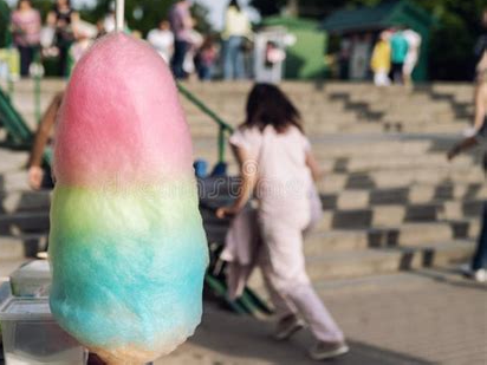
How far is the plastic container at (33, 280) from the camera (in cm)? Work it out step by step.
Opposite edges: (9, 278), (51, 278)
Actual size: about 17.9 cm
Size in the image = 51 - 9 = 42 px
Focal length: about 710 px
Distance = focal length * actual size / size in the image = 710 * 17.9 / 42 = 302.6 cm
